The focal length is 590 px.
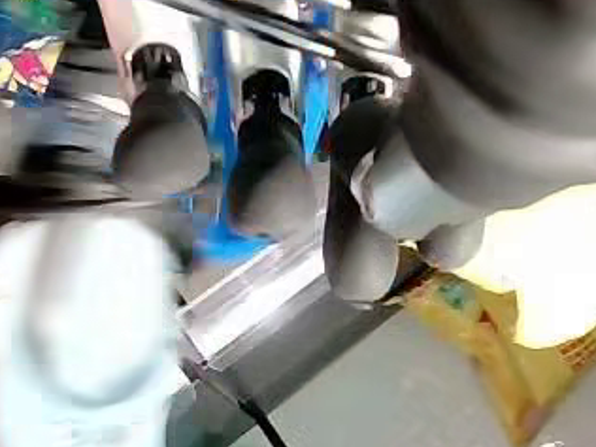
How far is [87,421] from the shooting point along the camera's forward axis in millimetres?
122

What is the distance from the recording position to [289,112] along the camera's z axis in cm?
13.6

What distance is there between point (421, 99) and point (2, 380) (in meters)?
0.094

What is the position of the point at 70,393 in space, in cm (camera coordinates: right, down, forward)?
(-4.8, 3.6, 12.1)

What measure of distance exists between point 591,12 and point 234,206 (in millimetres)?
83

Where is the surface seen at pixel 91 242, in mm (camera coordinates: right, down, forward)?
(-49, 4, 136)

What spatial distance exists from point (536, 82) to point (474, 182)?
2.2cm

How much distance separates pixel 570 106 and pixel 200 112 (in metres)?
0.080

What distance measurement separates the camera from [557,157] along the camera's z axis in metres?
0.073

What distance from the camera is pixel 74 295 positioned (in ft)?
0.424

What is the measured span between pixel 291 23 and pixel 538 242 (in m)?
0.476

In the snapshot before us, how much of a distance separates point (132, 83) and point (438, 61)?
0.246ft

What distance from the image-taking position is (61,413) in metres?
0.118

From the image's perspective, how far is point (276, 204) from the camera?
0.122m

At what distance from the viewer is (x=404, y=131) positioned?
9.0cm

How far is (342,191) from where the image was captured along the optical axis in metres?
0.124

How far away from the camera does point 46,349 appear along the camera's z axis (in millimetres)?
121

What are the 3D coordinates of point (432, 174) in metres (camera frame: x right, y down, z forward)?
(0.020, -0.007, 0.088)
